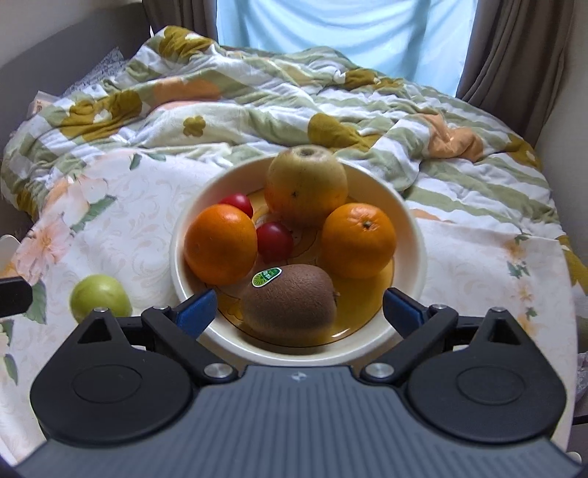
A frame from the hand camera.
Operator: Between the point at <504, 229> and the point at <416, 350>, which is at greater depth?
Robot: point at <504, 229>
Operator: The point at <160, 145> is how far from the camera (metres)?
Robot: 0.613
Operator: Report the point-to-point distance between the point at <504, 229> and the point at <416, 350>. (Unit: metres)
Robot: 0.512
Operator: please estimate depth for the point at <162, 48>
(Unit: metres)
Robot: 0.798
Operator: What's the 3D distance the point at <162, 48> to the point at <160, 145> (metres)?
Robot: 0.541
